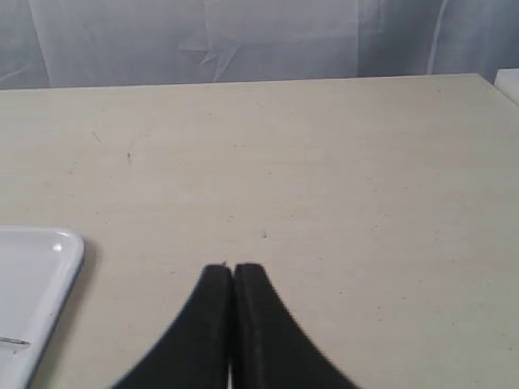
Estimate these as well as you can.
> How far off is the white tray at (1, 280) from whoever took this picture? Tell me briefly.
Close to 15 inches.
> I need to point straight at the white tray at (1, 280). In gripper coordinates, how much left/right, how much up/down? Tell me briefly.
Shift 7 inches left and 6 inches down.
